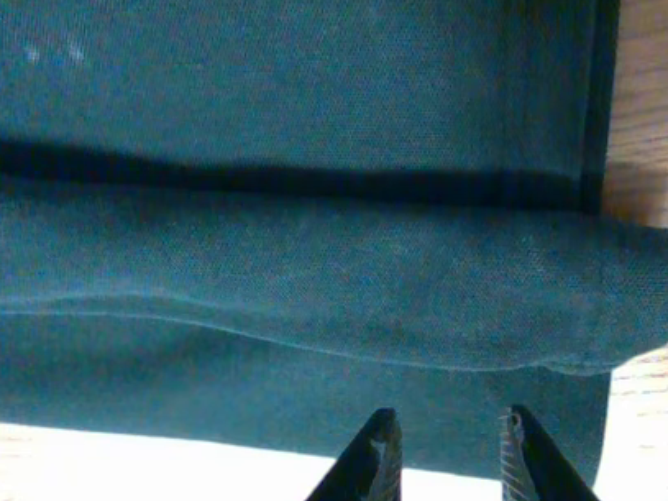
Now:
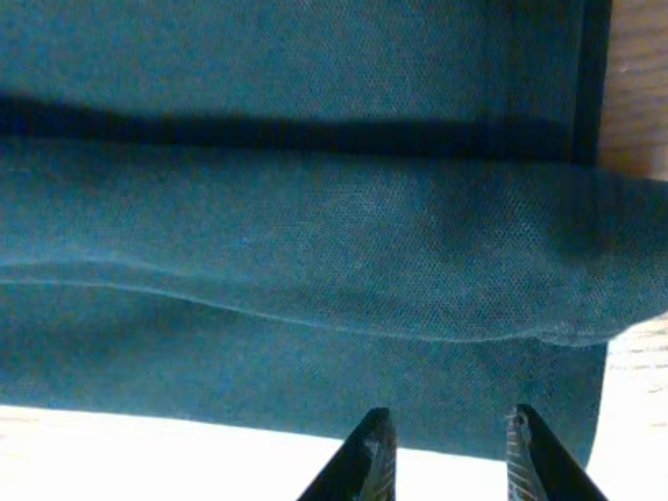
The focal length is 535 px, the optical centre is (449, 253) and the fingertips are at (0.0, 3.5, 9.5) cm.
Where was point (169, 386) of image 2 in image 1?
[203, 411]
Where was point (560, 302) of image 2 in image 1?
[568, 336]
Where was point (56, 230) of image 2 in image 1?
[111, 268]
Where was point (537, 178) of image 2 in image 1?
[549, 225]
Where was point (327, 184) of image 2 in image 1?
[359, 229]
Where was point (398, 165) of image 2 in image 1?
[423, 212]
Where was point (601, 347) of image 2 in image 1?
[605, 376]
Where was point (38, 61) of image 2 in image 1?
[102, 117]
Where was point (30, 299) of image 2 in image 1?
[75, 329]
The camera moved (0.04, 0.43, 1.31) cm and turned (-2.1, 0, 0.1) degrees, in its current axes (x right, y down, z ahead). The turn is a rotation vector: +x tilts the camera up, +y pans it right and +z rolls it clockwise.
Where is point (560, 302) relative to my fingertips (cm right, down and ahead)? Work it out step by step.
In image 1: (568, 336)
Lens distortion: small
Corrected for the turn = (568, 336) rotated by (2.1, 0, -0.1) degrees = (568, 316)
Shift in y = 316 − 302 = 14 px
Pixels from centre = 316 − 253 = 63 px
Depth = (focal length × move down − pixels from centre × move ahead) ÷ shift = (535 × 0.43 − 63 × 1.31) ÷ 14 = (230.05 − 82.53) ÷ 14 = 147.52 ÷ 14 = 10.5 cm
Right of the camera = (x − centre x) × depth ÷ focal length = (560 − 449) × 10.5 ÷ 535 = 2.2 cm
Down from the camera = (y − centre y) × depth ÷ focal length = (302 − 253) × 10.5 ÷ 535 = 1.0 cm
Offset = (right, down, depth) − fingertips = (2.2, 1.0, 10.5) − (0.0, 3.5, 9.5) = (2.2, -2.5, 1.0) cm
Is that point where the fingertips would close? no
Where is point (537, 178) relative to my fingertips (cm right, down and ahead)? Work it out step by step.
In image 1: (549, 225)
Lens distortion: small
Corrected for the turn = (549, 225) rotated by (2.1, 0, -0.1) degrees = (549, 205)
Shift in y = 205 − 178 = 27 px
Pixels from centre = 205 − 253 = -48 px
Depth = (focal length × move down − pixels from centre × move ahead) ÷ shift = (535 × 0.43 − (-48) × 1.31) ÷ 27 = (230.05 − (-62.88)) ÷ 27 = 292.93 ÷ 27 = 10.8 cm
Right of the camera = (x − centre x) × depth ÷ focal length = (537 − 449) × 10.8 ÷ 535 = 1.8 cm
Down from the camera = (y − centre y) × depth ÷ focal length = (178 − 253) × 10.8 ÷ 535 = -1.5 cm
Offset = (right, down, depth) − fingertips = (1.8, -1.5, 10.8) − (0.0, 3.5, 9.5) = (1.8, -5.0, 1.3) cm
Is that point where the fingertips would close? no
